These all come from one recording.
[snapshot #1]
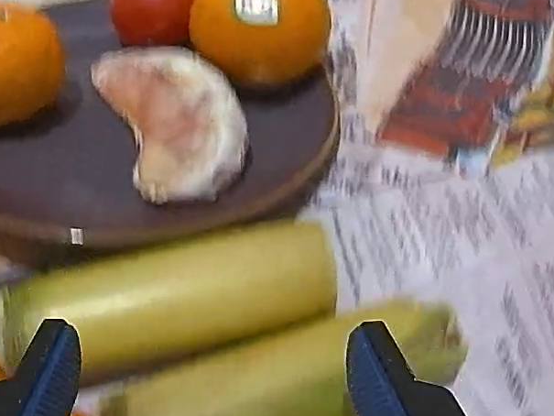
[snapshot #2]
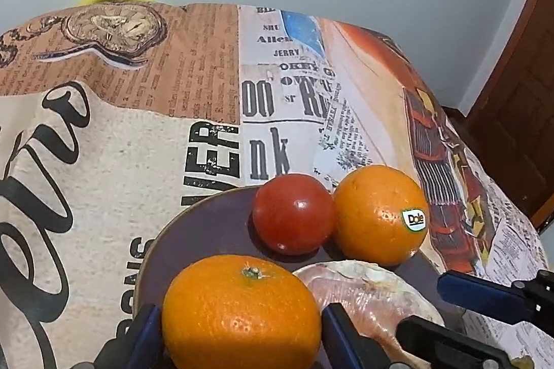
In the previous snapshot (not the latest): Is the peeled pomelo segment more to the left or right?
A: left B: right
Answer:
A
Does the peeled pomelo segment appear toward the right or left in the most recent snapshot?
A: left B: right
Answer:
B
